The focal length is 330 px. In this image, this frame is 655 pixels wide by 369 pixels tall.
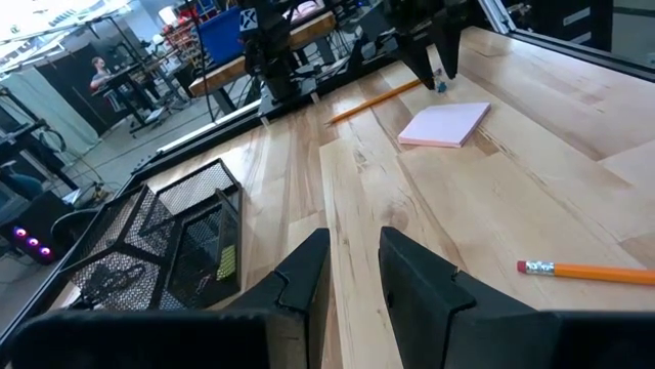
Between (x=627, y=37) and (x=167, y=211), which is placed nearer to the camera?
(x=167, y=211)

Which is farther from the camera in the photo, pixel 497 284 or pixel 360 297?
pixel 360 297

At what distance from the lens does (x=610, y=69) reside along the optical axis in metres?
0.331

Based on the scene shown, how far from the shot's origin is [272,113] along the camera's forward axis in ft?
2.083

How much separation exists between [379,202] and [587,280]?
0.174 m

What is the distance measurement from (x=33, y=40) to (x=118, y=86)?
37.70 inches

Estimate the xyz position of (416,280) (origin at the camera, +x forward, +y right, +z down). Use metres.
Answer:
(0.075, 0.020, 0.021)

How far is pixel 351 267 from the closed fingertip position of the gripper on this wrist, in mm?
179

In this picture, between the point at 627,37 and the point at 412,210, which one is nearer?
the point at 412,210

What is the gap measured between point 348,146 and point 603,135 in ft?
0.863

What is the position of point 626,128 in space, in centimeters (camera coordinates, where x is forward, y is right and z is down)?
(26.6, 24.1, -4.8)

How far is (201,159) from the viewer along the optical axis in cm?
65.5

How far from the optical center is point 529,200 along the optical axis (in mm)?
255

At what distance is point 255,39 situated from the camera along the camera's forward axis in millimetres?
580

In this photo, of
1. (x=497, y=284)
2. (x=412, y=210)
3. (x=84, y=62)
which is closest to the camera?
(x=497, y=284)

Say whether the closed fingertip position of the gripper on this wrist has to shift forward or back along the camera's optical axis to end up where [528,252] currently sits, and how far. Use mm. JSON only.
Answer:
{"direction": "forward", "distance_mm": 114}

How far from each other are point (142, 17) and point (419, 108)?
5.465 m

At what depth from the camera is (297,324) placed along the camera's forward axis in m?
0.049

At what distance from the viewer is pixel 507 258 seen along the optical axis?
0.227 meters

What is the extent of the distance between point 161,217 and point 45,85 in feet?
17.660

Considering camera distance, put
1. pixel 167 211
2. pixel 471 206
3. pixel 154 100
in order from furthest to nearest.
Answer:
1. pixel 154 100
2. pixel 167 211
3. pixel 471 206

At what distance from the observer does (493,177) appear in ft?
0.947

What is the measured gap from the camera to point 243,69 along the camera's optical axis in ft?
5.135

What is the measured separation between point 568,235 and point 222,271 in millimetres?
292

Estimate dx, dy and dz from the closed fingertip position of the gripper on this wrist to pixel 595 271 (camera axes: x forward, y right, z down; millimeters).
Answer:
(80, 143, 29)

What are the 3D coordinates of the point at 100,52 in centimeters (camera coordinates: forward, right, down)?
(448.7, -313.2, -183.8)

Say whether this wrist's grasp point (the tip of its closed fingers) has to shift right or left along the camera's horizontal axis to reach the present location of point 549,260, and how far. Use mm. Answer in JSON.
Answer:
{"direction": "right", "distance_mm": 132}
